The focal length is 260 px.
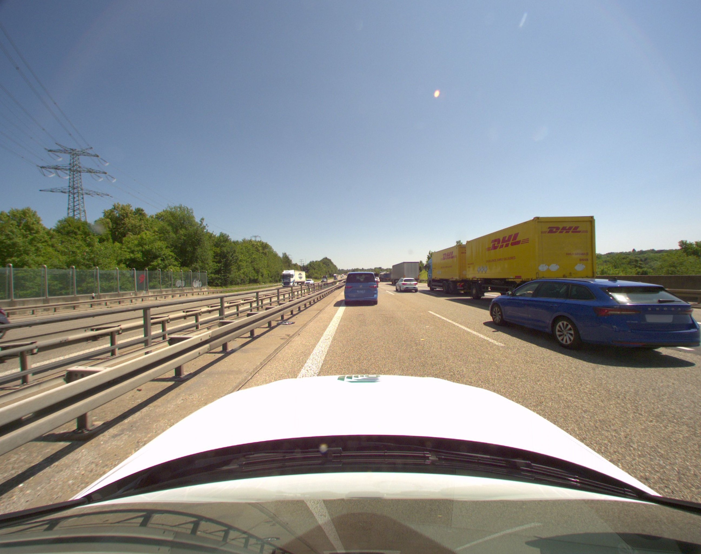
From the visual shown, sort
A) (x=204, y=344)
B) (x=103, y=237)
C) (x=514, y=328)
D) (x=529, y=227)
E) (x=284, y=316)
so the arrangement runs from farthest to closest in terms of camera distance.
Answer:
(x=103, y=237) > (x=529, y=227) > (x=284, y=316) > (x=514, y=328) > (x=204, y=344)

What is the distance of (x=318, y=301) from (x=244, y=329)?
36.0 feet

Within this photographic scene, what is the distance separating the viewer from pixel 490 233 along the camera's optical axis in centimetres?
1521

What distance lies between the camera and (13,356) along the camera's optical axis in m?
3.86

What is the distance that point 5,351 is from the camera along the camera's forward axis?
3613 mm

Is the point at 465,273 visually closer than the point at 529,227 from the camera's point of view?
No

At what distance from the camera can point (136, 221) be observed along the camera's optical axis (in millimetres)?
42887

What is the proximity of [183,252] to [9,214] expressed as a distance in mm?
22660

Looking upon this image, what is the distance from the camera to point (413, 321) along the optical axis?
8.86m

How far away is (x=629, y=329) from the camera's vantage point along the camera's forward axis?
431 cm

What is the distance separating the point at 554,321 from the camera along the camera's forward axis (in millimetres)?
5785

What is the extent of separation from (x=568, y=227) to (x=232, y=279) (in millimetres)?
56572

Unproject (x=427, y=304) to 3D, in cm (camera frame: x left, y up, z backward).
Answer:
(-395, -159, -1447)

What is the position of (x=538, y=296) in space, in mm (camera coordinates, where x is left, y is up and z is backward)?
(-4475, -519, -6404)

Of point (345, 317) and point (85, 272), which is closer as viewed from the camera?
point (345, 317)

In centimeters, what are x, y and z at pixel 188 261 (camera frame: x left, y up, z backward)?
(2682, 226, -4209)

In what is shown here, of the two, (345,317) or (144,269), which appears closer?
(345,317)

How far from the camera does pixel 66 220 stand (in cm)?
4469

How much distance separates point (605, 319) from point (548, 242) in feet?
25.7

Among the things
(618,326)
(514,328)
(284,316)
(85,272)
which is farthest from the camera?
(85,272)

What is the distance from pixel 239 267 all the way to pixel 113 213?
23851 millimetres

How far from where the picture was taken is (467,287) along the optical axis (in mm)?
20495

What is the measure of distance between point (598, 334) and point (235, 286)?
62253 mm
